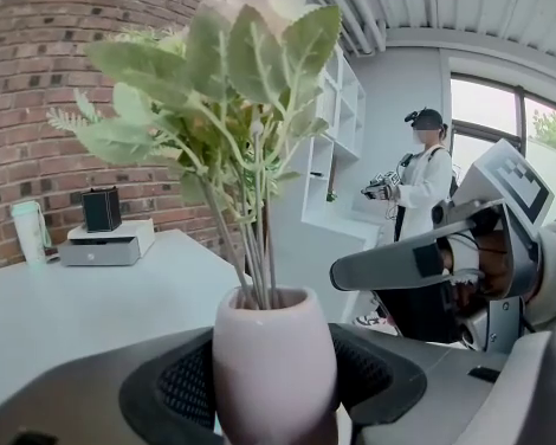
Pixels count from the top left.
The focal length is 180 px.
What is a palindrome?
A palindrome is a word or phrase that reads the same forwards and backwards.
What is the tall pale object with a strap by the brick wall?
It looks like a tumbler or drink bottle with a carrying strap.
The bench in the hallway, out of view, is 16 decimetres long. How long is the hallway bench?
The hallway bench is 16 decimetres long.
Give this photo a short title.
Robot gripper holding a vase
From where this photo was taken, how far away is the surface at (359, 143)?
1.64 meters
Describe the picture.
A robot gripper holds a pale pink vase of leafy stems near a white table, with another robot arm and a person in white in the background.
The vase at pixel (275, 380) and the surface at (318, 198): which is further from the camera?
the surface at (318, 198)
